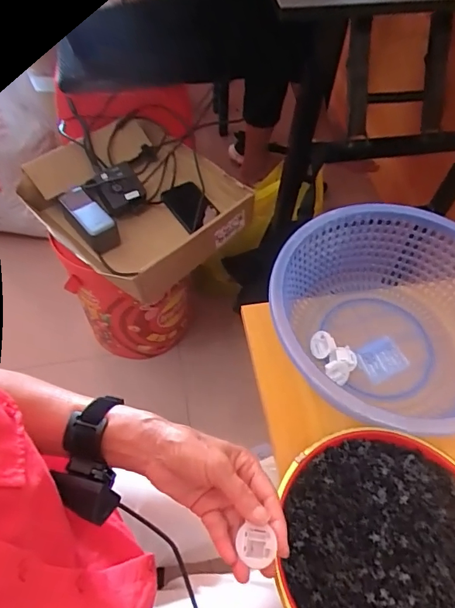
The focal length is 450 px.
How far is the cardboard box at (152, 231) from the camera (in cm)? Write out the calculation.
Edge pixels: (53, 149), (210, 257)
Actual size: about 36.4 cm
Size in the image = sqrt((210 - 53)^2 + (257 - 149)^2) = 191 px
Distance = focal length * actual size / size in the image = 450 * 36.4 / 191 = 85.8 cm
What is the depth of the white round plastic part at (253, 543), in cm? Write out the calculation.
Edge pixels: (251, 523), (251, 569)
Actual size: about 3.6 cm
Size in the image = 569 - 523 = 46 px
Distance = focal length * actual size / size in the image = 450 * 3.6 / 46 = 35.2 cm
